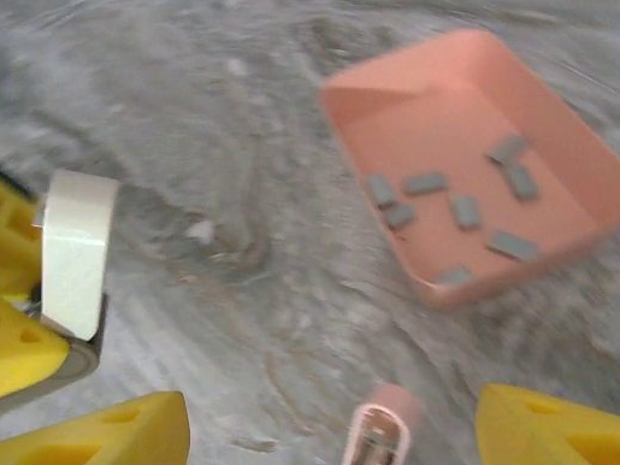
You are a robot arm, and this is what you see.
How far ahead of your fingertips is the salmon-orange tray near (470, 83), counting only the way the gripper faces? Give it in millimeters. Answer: 304 mm.
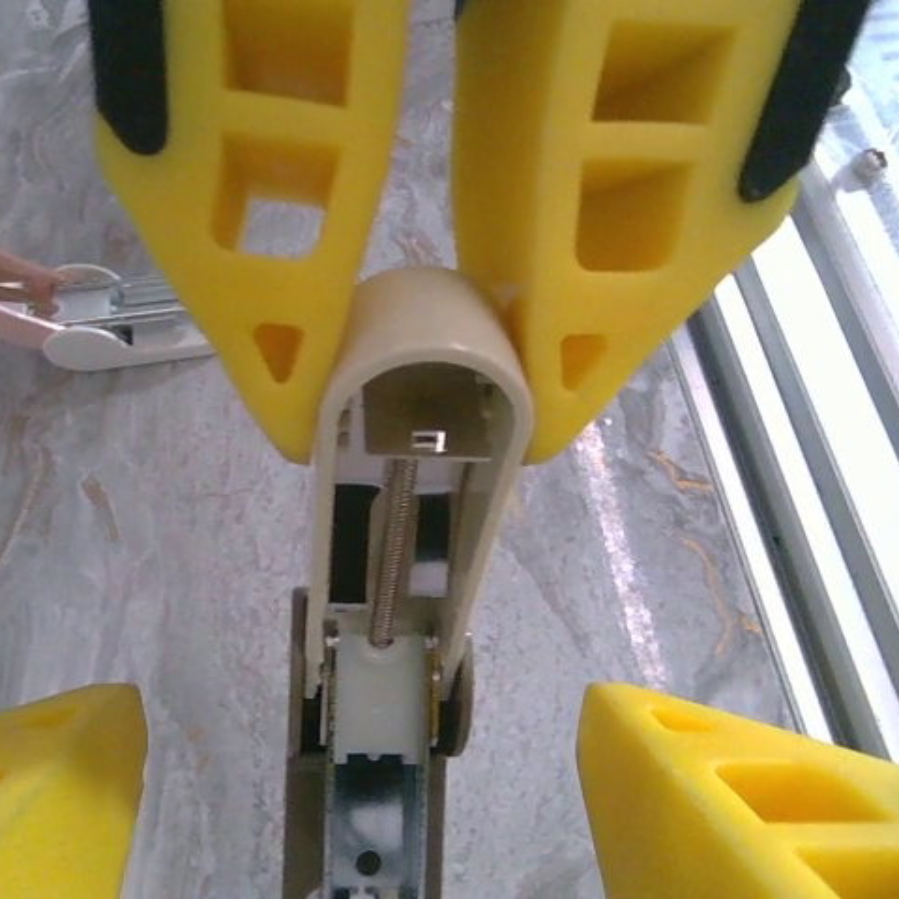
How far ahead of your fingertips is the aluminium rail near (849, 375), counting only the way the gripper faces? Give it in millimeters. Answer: 168 mm.
